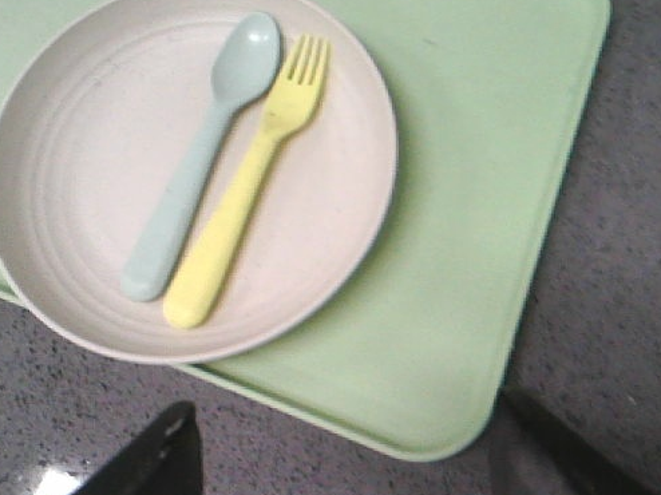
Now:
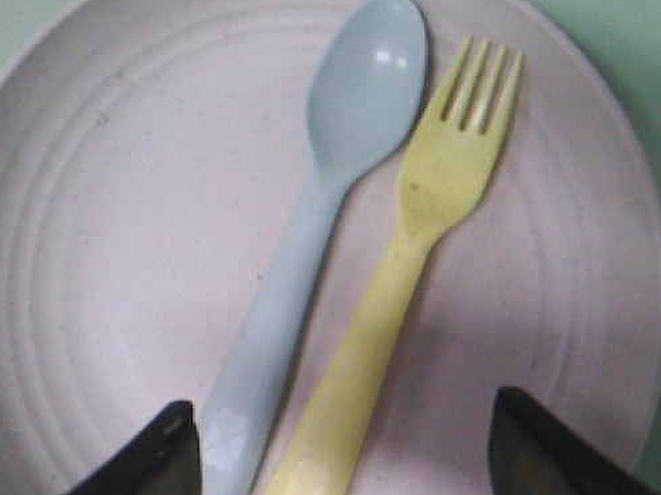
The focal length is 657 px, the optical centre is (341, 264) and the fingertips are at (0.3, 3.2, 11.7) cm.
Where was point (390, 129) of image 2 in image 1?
[258, 83]
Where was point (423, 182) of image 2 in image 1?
[277, 112]
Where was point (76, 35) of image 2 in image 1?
[86, 33]
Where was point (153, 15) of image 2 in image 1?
[130, 26]
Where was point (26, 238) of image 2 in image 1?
[46, 145]
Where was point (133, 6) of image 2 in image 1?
[119, 20]
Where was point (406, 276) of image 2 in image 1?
[262, 155]
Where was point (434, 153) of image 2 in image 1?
[283, 96]
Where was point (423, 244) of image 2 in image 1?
[273, 139]
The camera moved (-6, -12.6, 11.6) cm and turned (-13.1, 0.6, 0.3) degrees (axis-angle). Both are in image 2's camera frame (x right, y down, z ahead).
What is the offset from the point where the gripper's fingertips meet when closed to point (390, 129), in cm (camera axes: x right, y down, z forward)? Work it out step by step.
Same point in image 1: (258, 83)
Lens distortion: small
Corrected for the turn = (258, 83) rotated by (13.1, -0.6, -0.3) degrees = (241, -93)
Shift in y = -93 - 129 = -222 px
Pixels from centre = -93 - 264 = -357 px
Depth = (focal length × move down - pixels from centre × move ahead) / shift = (657 × (-12.6) - (-357) × 11.6) / (-222) = (-8278.2 - (-4141.2)) / (-222) = -4137 / (-222) = 18.6 cm
Right of the camera = (x - centre x) × depth / focal length = (390 - 341) × 18.6 / 657 = 1.4 cm
Down from the camera = (y - centre y) × depth / focal length = (129 - 264) × 18.6 / 657 = -3.8 cm
From the fingertips = (right, down, depth) - fingertips = (1.4, -3.8, 18.6) - (0.3, 3.2, 11.7) = (1.1, -7.0, 6.9) cm
Would the fingertips close on that exact spot? no
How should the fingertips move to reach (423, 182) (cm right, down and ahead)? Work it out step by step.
Same point in image 1: (277, 112)
Lens distortion: small
Corrected for the turn = (277, 112) rotated by (13.1, -0.6, -0.3) degrees = (263, -58)
Shift in y = -58 - 182 = -240 px
Pixels from centre = -58 - 264 = -322 px
Depth = (focal length × move down - pixels from centre × move ahead) / shift = (657 × (-12.6) - (-322) × 11.6) / (-240) = (-8278.2 - (-3735.2)) / (-240) = -4543 / (-240) = 18.9 cm
Right of the camera = (x - centre x) × depth / focal length = (423 - 341) × 18.9 / 657 = 2.4 cm
Down from the camera = (y - centre y) × depth / focal length = (182 - 264) × 18.9 / 657 = -2.4 cm
From the fingertips = (right, down, depth) - fingertips = (2.4, -2.4, 18.9) - (0.3, 3.2, 11.7) = (2.1, -5.6, 7.2) cm
Would the fingertips close on that exact spot? no
